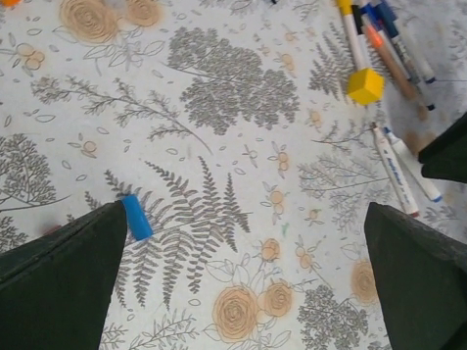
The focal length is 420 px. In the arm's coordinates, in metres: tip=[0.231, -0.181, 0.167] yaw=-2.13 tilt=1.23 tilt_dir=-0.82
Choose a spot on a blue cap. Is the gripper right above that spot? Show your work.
Blue cap: at (142, 234)
Spot straight below the gripper: (109, 244)
Error right in the picture ≈ 0.019 m
Error up in the picture ≈ 0.006 m
Picture right, in the arm's axes = (cos(yaw), sin(yaw)) = (cos(-2.13), sin(-2.13)) = (-0.531, -0.848)
Picture up, in the arm's axes = (-sin(yaw), cos(yaw)) = (0.848, -0.531)
Move = error right * picture right + error up * picture up = 0.019 * (-0.531, -0.848) + 0.006 * (0.848, -0.531) = (-0.005, -0.019) m
New position = tip + move = (0.231, -0.181) + (-0.005, -0.019) = (0.226, -0.200) m
Distance to move = sqrt((-0.005)^2 + (-0.019)^2) = 0.01965 m
Lined up (within 0.02 m)? 0.01965 < 0.02, so yes
